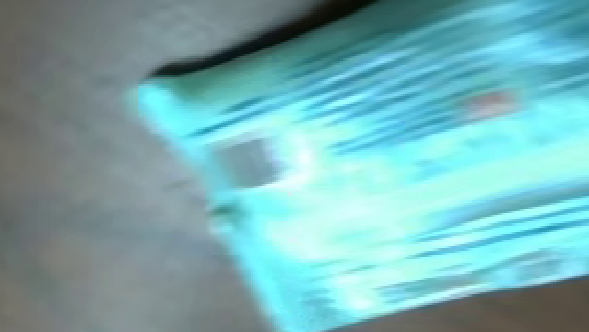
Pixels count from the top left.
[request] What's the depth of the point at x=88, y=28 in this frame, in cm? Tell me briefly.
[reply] Measured from the camera, the point at x=88, y=28 is 17cm away.
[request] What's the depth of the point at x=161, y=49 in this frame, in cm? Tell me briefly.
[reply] Measured from the camera, the point at x=161, y=49 is 17cm away.
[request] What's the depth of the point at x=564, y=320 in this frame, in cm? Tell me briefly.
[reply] Measured from the camera, the point at x=564, y=320 is 19cm away.
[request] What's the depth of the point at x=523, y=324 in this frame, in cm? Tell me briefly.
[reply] Measured from the camera, the point at x=523, y=324 is 19cm away.
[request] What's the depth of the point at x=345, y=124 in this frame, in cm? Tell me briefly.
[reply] Measured from the camera, the point at x=345, y=124 is 16cm away.
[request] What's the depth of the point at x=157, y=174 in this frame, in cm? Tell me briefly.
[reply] Measured from the camera, the point at x=157, y=174 is 19cm away.
